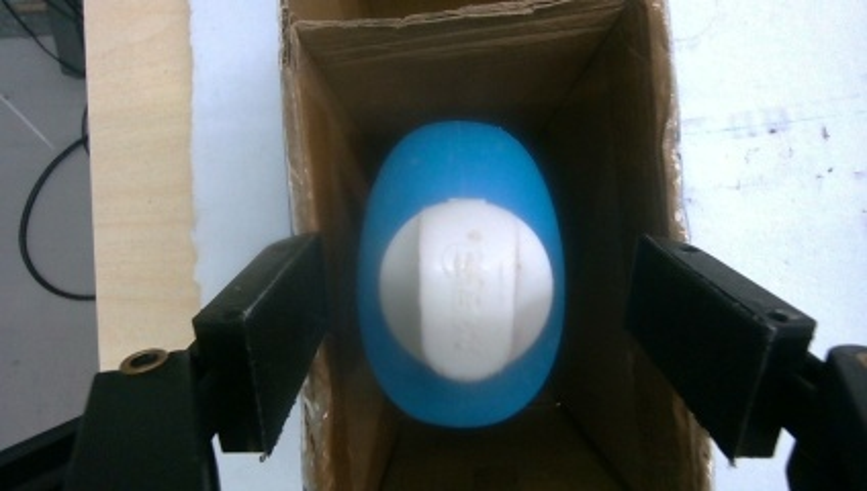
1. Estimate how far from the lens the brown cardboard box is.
approx. 152mm
